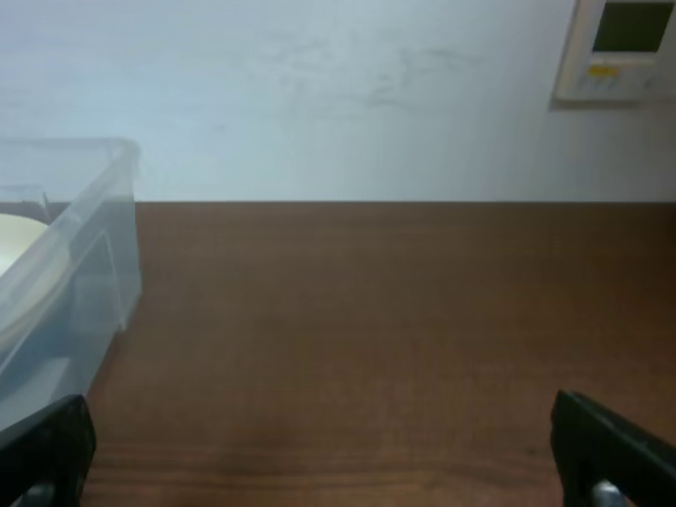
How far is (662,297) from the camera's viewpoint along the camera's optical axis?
1.494 feet

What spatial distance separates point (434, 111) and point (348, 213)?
17.0cm

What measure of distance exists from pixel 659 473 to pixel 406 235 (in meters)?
0.482

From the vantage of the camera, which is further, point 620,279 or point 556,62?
point 556,62

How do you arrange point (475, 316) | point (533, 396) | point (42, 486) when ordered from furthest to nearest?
point (475, 316) → point (533, 396) → point (42, 486)

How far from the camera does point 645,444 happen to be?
72mm

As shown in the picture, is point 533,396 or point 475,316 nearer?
point 533,396

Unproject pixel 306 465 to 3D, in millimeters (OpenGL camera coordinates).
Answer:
(-19, -127, -273)

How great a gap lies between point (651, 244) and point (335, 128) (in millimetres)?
402

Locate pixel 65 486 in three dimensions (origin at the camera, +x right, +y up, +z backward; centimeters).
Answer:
(-5.2, -4.4, -8.3)

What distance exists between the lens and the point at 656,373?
36.1cm

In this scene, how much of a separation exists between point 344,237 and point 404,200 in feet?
0.488

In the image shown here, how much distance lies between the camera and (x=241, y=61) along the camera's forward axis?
0.540 m

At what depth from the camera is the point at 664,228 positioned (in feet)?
1.964

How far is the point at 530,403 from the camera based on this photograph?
32.7 cm

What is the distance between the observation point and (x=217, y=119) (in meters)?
0.568

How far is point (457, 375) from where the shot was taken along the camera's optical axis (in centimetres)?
34.8
